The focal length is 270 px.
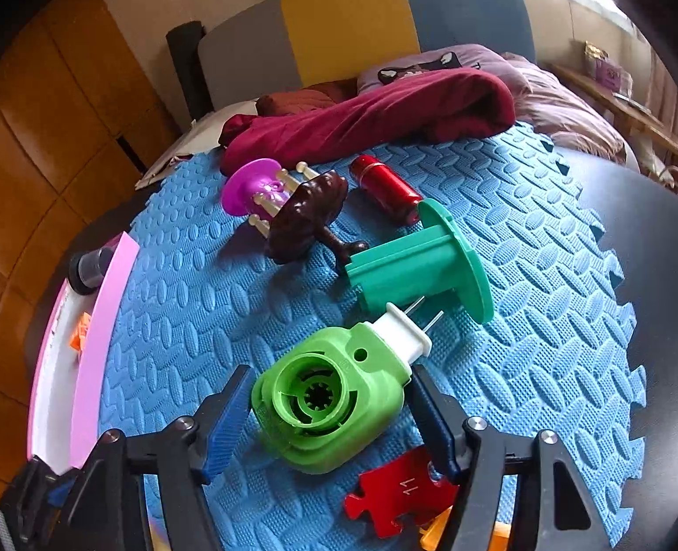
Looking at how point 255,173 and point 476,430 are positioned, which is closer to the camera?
point 476,430

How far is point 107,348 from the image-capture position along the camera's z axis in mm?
180

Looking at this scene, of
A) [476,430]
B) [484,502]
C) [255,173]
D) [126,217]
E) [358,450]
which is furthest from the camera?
[126,217]

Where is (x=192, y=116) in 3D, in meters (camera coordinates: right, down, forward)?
(-0.613, -0.698, 0.889)

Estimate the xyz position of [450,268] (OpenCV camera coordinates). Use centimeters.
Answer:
(5.1, -0.4, 11.6)

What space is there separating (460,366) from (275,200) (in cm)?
15.7

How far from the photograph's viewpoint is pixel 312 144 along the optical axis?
0.241m

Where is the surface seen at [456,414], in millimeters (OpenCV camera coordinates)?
(39, 45, 74)

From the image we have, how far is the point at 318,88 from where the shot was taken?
64.3 centimetres

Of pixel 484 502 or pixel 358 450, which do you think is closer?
pixel 484 502

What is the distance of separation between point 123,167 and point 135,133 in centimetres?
19.4

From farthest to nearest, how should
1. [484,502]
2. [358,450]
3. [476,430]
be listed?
1. [358,450]
2. [476,430]
3. [484,502]

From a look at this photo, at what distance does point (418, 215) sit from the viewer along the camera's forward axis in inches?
6.52

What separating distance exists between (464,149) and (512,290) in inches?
6.38

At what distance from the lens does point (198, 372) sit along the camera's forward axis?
0.148 meters

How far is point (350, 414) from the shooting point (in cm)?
8.8

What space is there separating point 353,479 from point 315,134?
27.6 centimetres

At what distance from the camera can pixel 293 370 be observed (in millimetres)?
97

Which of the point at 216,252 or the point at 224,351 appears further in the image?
the point at 216,252

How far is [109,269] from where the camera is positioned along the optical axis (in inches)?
7.97

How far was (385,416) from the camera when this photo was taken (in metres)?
0.089

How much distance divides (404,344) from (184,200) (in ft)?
1.059

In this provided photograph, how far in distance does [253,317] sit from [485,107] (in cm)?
25.9
